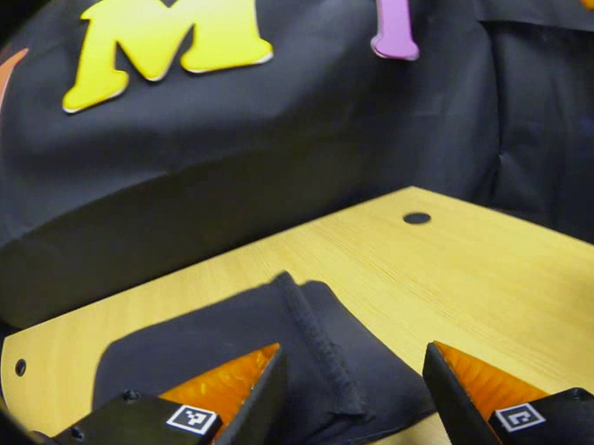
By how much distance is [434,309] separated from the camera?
0.850ft

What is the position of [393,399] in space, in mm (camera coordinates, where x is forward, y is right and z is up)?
(166, 66, -156)

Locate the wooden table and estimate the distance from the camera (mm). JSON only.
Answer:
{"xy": [546, 287], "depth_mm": 223}

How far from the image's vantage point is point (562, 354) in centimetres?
13.8

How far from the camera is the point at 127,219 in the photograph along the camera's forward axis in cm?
42.1

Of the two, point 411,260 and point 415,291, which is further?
point 411,260

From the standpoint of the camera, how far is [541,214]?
61.6 cm

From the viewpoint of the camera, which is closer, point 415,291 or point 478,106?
point 415,291

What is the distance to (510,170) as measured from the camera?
0.658 meters

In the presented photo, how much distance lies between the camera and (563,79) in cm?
40.5

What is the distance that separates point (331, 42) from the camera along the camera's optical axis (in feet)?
1.407

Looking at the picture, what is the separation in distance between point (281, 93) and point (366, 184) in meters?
0.308

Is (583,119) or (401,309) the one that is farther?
(583,119)

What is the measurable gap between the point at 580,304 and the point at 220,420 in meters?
0.356

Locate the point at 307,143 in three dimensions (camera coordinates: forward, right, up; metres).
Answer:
(0.513, 0.015, 0.169)

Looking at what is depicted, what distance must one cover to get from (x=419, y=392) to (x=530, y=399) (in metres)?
0.136

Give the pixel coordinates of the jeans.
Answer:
(240, 348)

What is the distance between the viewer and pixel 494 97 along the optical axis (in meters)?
0.590

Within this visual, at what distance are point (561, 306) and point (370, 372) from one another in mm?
229
